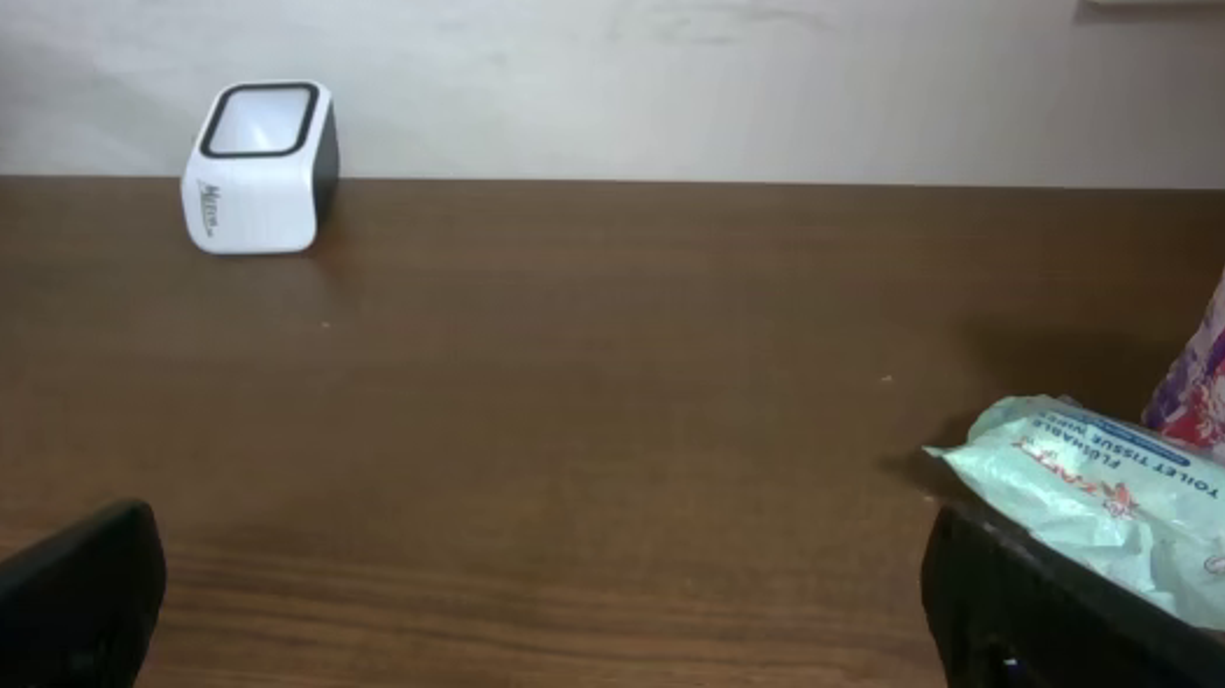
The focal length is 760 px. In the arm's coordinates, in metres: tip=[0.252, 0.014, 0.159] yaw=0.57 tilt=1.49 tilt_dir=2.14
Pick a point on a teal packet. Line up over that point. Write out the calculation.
Teal packet: pixel (1125, 500)
Going straight down, the gripper lands: below the picture
Gap right in the picture ≈ 0.218 m
Gap up in the picture ≈ 0.140 m
Picture right, in the arm's axes = (cos(yaw), sin(yaw)) = (cos(0.57), sin(0.57)) = (0.842, 0.540)
Picture up, in the arm's axes = (-sin(yaw), cos(yaw)) = (-0.540, 0.842)
Move = gap right × picture right + gap up × picture up = 0.218 × (0.842, 0.540) + 0.140 × (-0.540, 0.842) = (0.108, 0.236) m
Target = tip + move = (0.252, 0.014) + (0.108, 0.236) = (0.360, 0.250) m
Distance to move = √(0.108² + 0.236²) = 0.260 m
Lined up already (within 0.02 m)? 0.260 ≥ 0.02, so no
